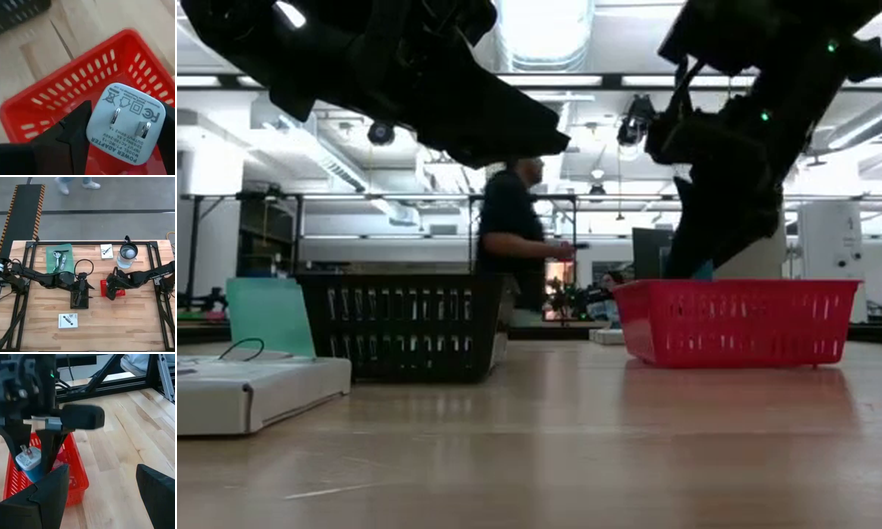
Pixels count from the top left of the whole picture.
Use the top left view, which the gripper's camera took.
Input: How wide must the gripper open to fit around the small pale-blue plug block @ 125,124 (inches)? Tell me briefly.
Output: 1.3 in or so.
Input: What depth would a depth sensor at the camera report for the small pale-blue plug block @ 125,124 (inches)? Tell me briefly.
Output: Estimated at 3.2 in.
Input: distance camera the red basket @ 47,115
Give it in inches. Tell me briefly.
Output: About 6.2 in.
